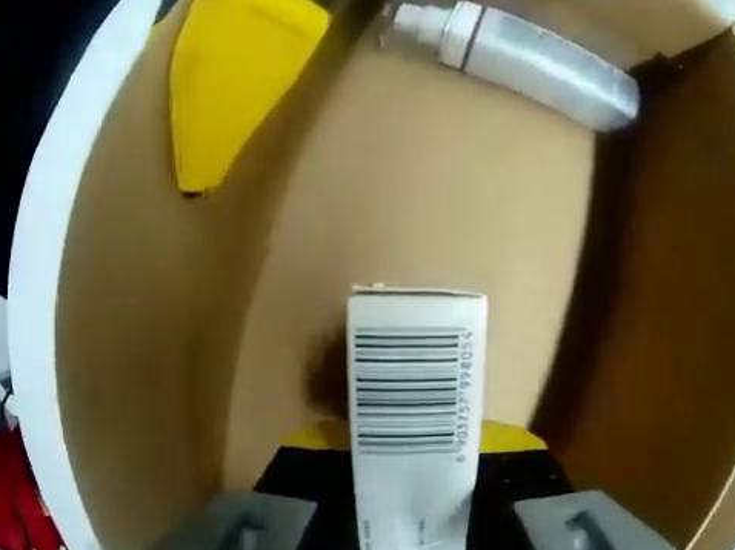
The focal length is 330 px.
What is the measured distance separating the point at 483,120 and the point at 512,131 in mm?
14

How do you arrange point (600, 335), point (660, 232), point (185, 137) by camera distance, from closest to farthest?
1. point (185, 137)
2. point (660, 232)
3. point (600, 335)

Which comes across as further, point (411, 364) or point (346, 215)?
point (346, 215)

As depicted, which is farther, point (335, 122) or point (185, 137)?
point (335, 122)

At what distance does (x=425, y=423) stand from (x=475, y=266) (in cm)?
7.3

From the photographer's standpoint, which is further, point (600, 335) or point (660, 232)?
point (600, 335)

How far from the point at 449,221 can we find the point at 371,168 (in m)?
0.04

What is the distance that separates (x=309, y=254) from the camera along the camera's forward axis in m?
0.12

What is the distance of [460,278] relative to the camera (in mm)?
118

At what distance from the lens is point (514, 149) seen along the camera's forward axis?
11.8cm

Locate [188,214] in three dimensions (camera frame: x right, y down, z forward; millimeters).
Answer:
(-46, -15, 72)

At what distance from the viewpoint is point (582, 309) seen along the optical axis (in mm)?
114

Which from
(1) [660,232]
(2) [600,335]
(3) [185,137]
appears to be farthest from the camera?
(2) [600,335]

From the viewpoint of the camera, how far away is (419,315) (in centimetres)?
6.1

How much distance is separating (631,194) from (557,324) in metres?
0.07

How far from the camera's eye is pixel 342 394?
0.12 metres

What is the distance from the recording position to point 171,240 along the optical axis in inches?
2.72

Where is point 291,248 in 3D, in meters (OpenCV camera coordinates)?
(-0.029, -0.010, 0.122)

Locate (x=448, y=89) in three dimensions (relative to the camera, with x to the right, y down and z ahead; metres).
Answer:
(0.033, -0.081, 0.120)

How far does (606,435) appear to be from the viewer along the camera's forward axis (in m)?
0.08

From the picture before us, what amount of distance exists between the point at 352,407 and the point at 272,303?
0.07 m

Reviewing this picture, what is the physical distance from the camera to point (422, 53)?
0.395ft

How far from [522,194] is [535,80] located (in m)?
0.05
